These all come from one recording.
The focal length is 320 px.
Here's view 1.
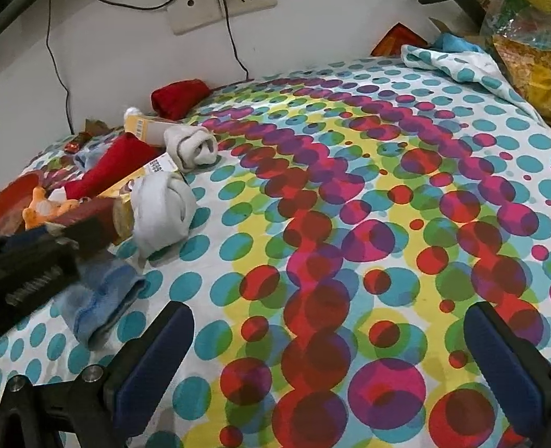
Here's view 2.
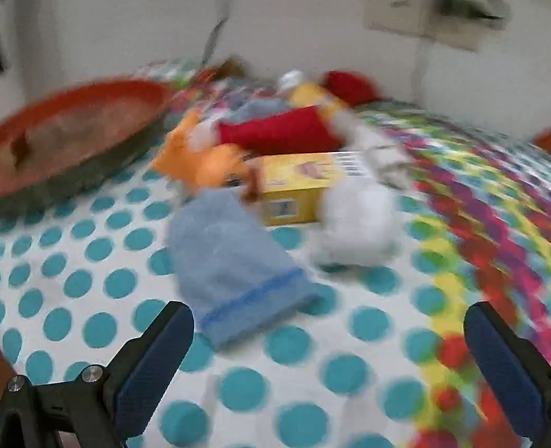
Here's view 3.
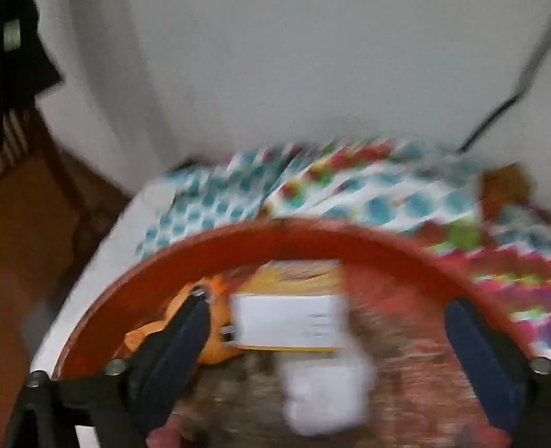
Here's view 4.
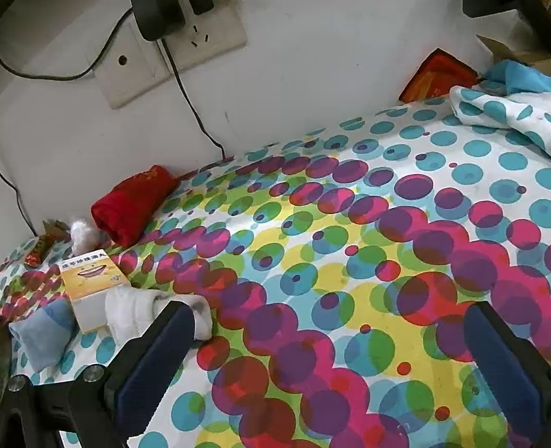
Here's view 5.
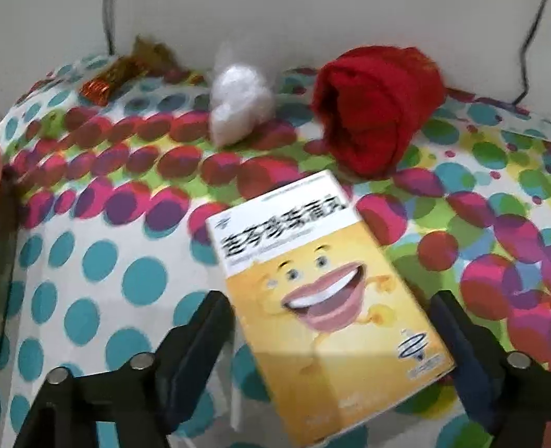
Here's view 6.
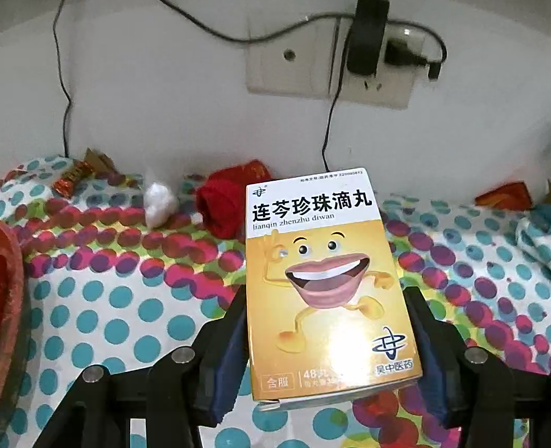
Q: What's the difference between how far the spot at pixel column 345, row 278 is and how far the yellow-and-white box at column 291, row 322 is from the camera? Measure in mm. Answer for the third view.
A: 92 mm.
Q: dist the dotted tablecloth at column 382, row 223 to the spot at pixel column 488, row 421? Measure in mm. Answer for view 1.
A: 132 mm.
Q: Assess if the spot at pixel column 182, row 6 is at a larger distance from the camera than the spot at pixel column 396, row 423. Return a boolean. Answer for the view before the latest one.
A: True
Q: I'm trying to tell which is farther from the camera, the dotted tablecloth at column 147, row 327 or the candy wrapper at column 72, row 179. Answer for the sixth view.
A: The candy wrapper.
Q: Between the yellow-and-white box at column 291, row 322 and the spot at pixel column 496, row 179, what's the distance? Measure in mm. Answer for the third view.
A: 262 mm.
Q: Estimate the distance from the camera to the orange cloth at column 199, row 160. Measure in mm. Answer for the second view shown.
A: 212 mm.
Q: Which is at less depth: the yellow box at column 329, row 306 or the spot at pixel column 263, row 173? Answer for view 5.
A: The yellow box at column 329, row 306.
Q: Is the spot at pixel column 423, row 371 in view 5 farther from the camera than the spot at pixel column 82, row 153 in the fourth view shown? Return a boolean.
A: False
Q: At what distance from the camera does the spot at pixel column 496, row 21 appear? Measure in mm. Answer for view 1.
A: 303 mm.
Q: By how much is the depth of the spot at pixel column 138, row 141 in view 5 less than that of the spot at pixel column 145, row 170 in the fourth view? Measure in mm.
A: 166 mm.
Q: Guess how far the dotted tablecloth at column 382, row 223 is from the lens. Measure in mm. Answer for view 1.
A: 192 mm.
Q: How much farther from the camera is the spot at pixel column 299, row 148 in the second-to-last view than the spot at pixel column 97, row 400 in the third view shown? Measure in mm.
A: 110 mm.
